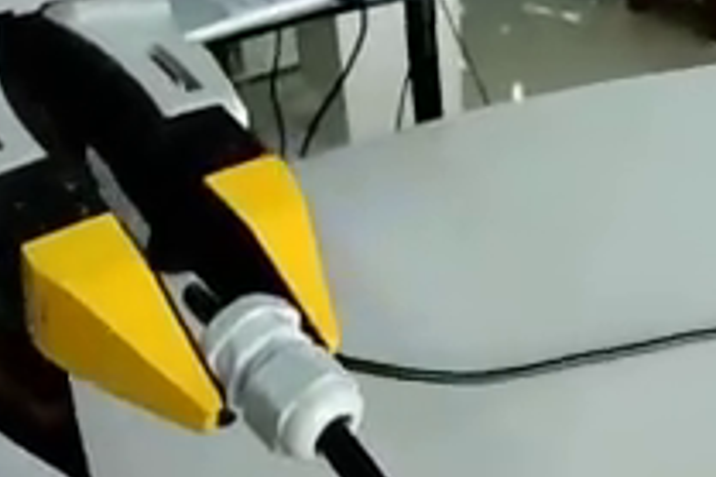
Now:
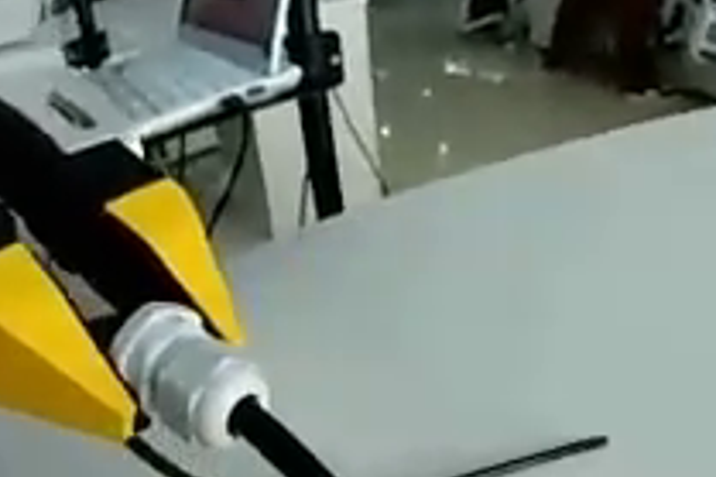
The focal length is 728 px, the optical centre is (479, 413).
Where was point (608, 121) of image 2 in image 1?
[701, 58]
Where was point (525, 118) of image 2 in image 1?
[611, 54]
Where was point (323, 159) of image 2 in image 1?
[426, 65]
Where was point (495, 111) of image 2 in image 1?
[576, 48]
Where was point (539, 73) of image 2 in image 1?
[623, 15]
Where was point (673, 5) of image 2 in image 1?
out of view
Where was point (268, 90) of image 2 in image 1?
out of view
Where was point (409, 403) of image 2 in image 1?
[512, 299]
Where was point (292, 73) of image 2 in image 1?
out of view
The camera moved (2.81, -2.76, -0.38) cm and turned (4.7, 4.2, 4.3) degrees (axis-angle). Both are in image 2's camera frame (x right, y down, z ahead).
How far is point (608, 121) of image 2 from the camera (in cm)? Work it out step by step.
Match in image 1: (701, 58)
Lens distortion: too large to triangulate
Depth by eye: about 293.4 cm
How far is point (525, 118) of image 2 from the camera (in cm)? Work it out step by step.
Match in image 1: (611, 54)
Lens distortion: too large to triangulate
Depth by eye: about 297.8 cm
